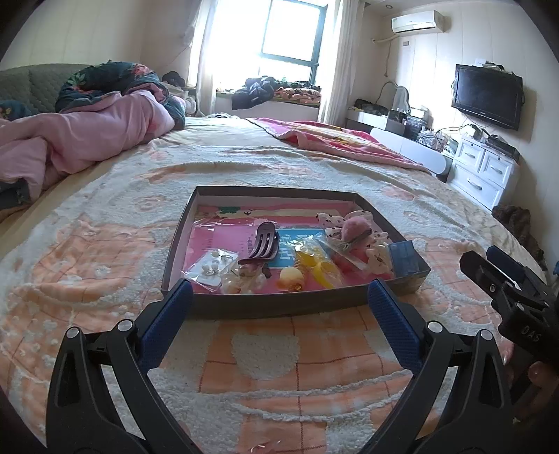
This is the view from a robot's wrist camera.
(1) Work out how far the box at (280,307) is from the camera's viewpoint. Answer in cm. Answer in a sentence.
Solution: Looking through the camera, the box at (280,307) is about 18.1 cm away.
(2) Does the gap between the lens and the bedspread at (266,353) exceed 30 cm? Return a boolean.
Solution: false
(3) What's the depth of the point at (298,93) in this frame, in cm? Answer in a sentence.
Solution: Measured from the camera, the point at (298,93) is 248.9 cm away.
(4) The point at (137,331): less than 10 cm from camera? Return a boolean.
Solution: true
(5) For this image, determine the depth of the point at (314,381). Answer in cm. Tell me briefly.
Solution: The camera depth at the point at (314,381) is 13.7 cm.
